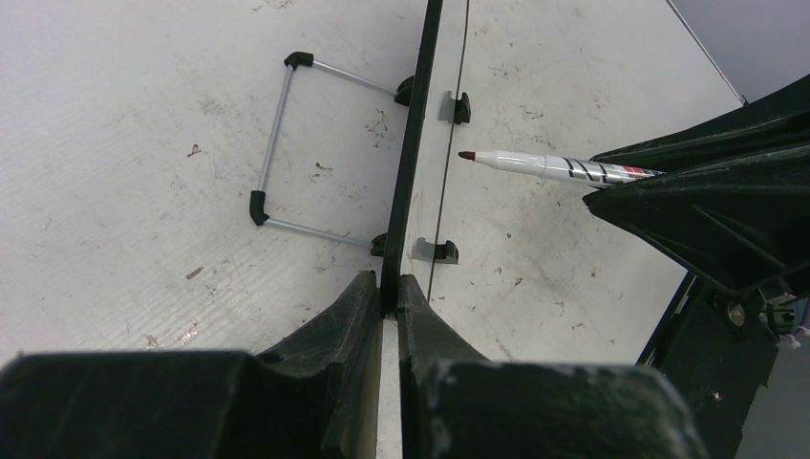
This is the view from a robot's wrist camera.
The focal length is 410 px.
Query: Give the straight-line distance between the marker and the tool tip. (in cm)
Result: 8.3
